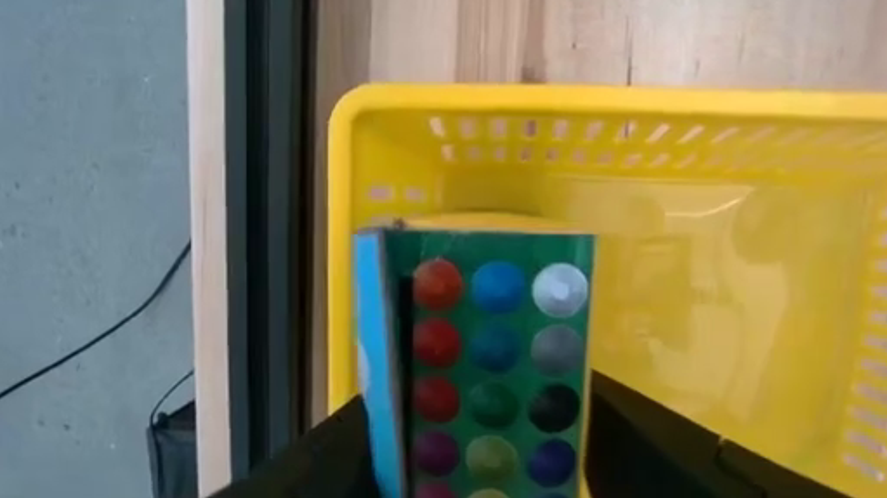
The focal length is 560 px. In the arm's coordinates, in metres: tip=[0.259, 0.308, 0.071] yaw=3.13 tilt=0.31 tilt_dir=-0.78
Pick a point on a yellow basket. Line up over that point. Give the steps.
Yellow basket: at (790, 216)
Spot straight below the gripper: (497, 399)
Gap right in the image ≈ 0.075 m
Gap up in the image ≈ 0.036 m
Image right, in the arm's axes = (cos(yaw), sin(yaw)) = (cos(3.13), sin(3.13)) = (-1.000, 0.012)
Image up, in the arm's axes = (-sin(yaw), cos(yaw)) = (-0.012, -1.000)
Move = gap right × image right + gap up × image up = 0.075 × (-1.000, 0.012) + 0.036 × (-0.012, -1.000) = (-0.075, -0.035) m
New position = tip + move = (0.259, 0.308) + (-0.075, -0.035) = (0.184, 0.273) m
Length of the move = √((-0.075)² + (-0.035)²) = 0.083 m
Lined up to begin with (within 0.02 m)? 0.083 ≥ 0.02, so no
